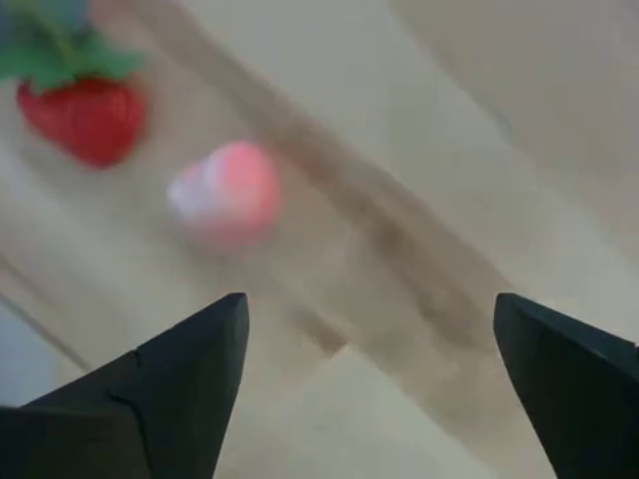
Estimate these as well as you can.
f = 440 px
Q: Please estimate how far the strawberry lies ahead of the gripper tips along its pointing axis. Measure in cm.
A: 3.0 centimetres ahead.
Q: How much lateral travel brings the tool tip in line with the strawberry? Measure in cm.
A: Something like 8.3 centimetres left.
